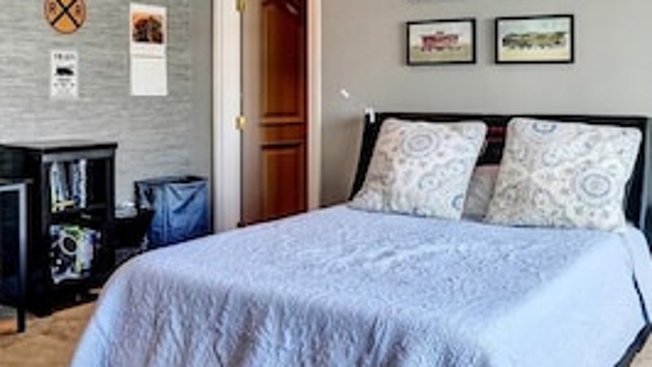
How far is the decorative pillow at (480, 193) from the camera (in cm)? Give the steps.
Edge pixels: (487, 164), (473, 221)
Physical size: about 29.5 cm
Size in the image = sqrt((487 - 473)^2 + (221 - 164)^2) = 59 px
Focal length: about 770 px
Distance = focal length * physical size / size in the image = 770 * 29.5 / 59 = 385.0 cm
